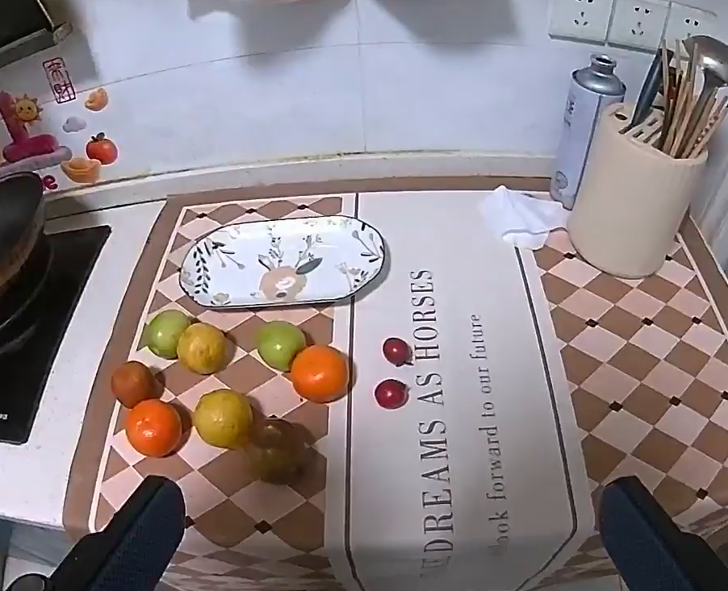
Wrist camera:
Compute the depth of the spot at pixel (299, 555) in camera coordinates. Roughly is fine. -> Looks like 43 centimetres.
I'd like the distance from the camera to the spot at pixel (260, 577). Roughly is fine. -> Approximately 50 centimetres.
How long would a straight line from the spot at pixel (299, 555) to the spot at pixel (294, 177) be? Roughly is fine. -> I get 56 centimetres.
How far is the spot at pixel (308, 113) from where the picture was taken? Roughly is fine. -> Its depth is about 71 centimetres.
